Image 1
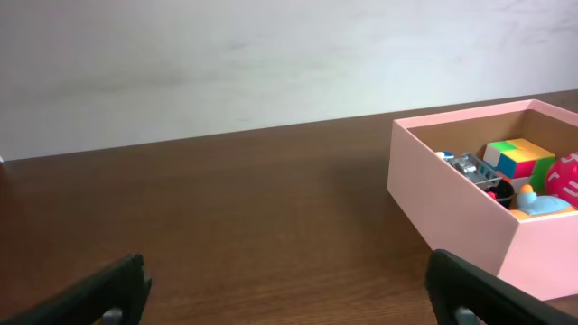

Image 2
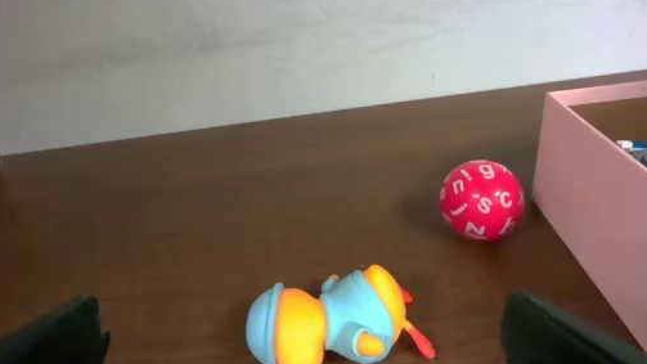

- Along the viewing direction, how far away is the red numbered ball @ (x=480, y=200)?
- 32.2 cm
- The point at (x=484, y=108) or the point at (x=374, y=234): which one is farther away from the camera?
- The point at (x=484, y=108)
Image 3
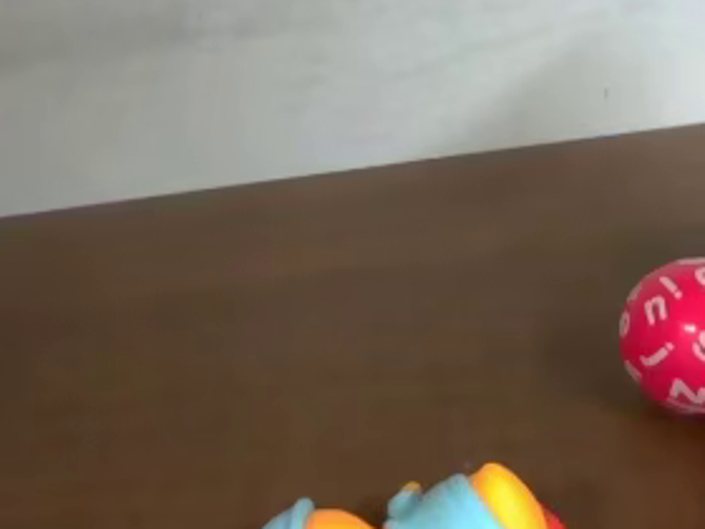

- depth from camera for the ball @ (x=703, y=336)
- 31.6 cm
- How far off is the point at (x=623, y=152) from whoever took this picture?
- 58.4 cm
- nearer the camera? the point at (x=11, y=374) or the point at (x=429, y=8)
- The point at (x=11, y=374)
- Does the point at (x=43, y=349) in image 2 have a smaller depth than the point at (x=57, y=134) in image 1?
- Yes
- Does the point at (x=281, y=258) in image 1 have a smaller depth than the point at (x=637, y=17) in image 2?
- Yes
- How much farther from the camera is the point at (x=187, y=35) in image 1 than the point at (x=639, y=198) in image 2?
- 29.5 cm
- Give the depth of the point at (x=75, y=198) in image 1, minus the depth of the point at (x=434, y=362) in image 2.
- 19.3 cm
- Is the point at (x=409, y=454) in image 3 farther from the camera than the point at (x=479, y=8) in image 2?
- No
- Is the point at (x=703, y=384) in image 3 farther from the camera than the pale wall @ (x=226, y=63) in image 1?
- No
